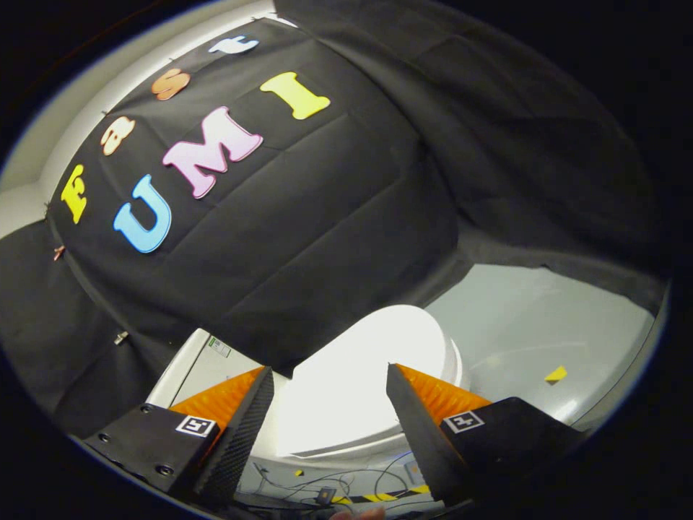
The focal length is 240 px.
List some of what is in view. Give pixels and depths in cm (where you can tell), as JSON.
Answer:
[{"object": "small yellow scrap", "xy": [556, 374]}, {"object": "white tank", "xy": [202, 368], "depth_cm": 40.9}]

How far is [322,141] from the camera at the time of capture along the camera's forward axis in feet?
2.593

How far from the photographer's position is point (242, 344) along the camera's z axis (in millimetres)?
956

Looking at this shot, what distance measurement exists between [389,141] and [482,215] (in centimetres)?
55.7

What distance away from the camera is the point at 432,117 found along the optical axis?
72.1cm

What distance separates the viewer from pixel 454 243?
1067 millimetres

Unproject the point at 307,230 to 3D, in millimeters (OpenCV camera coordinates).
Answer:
(-144, -130, 876)

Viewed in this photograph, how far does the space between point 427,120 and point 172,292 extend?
1352 mm

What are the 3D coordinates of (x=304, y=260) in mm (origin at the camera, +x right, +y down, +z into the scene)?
(-163, 1, 908)

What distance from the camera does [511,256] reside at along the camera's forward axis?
889 mm

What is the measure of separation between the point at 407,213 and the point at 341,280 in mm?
422

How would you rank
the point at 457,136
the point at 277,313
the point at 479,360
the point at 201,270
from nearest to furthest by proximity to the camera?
the point at 479,360 < the point at 457,136 < the point at 201,270 < the point at 277,313

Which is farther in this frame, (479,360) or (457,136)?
(457,136)

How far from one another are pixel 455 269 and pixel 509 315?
432mm

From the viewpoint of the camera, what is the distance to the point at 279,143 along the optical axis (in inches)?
29.91

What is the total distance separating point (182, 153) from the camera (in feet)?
2.255

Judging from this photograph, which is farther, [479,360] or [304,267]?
[304,267]

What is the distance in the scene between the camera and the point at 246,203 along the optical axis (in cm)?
79.7
